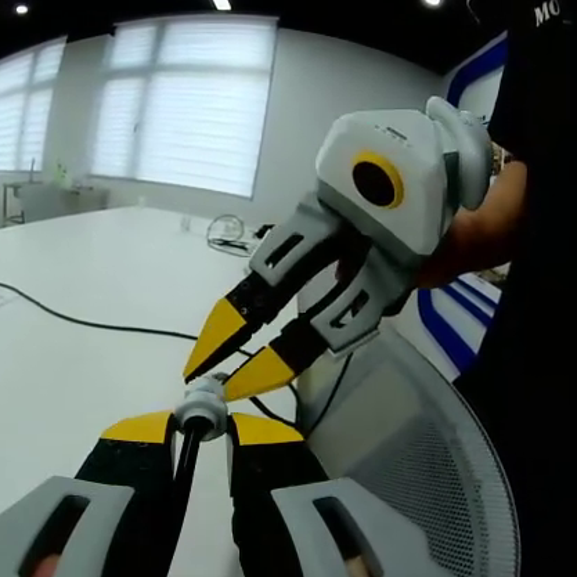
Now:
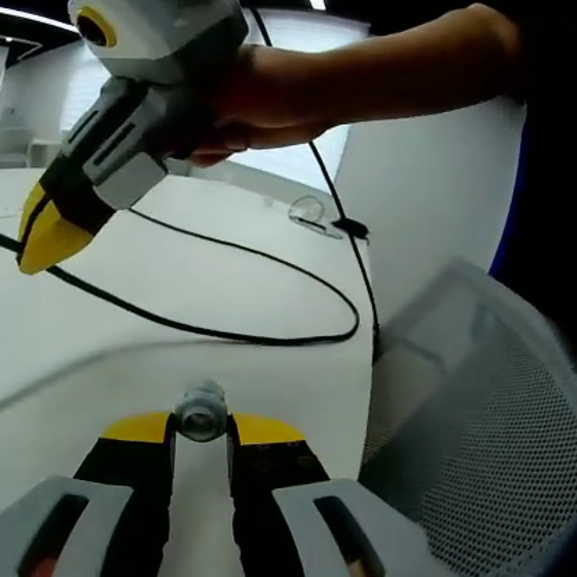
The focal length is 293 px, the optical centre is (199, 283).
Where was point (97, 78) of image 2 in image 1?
[8, 110]
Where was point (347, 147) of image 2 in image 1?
[263, 145]
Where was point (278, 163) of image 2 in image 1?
[193, 175]
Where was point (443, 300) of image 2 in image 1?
[369, 380]
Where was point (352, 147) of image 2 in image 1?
[267, 145]
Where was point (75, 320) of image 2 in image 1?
out of view
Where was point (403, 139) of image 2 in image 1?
[320, 130]
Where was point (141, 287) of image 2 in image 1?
[44, 432]
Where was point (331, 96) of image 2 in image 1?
moved
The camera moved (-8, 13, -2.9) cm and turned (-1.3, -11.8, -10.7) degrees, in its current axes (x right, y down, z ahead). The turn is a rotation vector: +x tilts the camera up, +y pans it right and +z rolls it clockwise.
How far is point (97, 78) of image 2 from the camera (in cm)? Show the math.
Match in image 1: (8, 110)
Lens distortion: too large to triangulate
Depth by eye: about 351.0 cm
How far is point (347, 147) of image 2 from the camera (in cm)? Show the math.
Match in image 1: (263, 145)
Lens distortion: too large to triangulate
Depth by eye: about 204.8 cm
